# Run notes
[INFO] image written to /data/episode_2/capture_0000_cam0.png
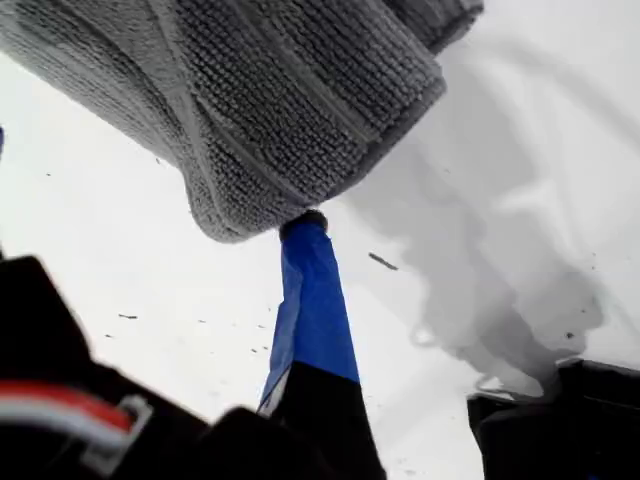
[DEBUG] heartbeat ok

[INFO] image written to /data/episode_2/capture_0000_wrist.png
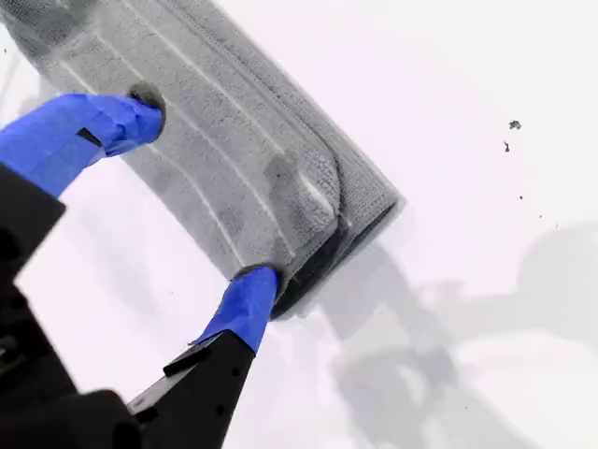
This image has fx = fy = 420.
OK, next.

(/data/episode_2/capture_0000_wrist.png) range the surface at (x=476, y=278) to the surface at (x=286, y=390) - 10 centimeters
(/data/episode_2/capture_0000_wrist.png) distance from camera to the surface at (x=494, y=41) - 15 centimeters
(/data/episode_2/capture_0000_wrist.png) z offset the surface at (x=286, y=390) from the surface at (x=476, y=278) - 3 centimeters
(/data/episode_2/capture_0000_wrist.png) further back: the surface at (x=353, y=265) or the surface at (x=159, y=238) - The surface at (x=159, y=238)
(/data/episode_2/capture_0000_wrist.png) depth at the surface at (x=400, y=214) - 18 centimeters
